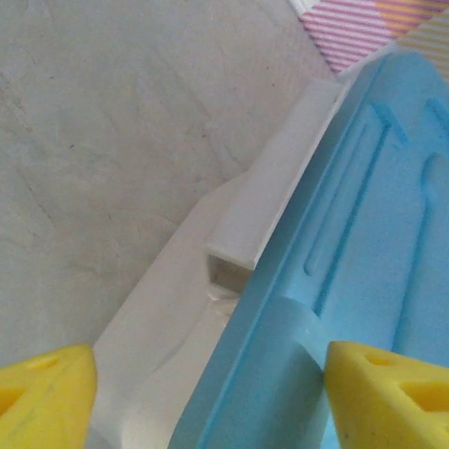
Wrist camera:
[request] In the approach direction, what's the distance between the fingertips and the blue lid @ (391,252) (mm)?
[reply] About 47 mm.
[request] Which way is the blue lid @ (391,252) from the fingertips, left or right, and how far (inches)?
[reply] Right 2.6 in.
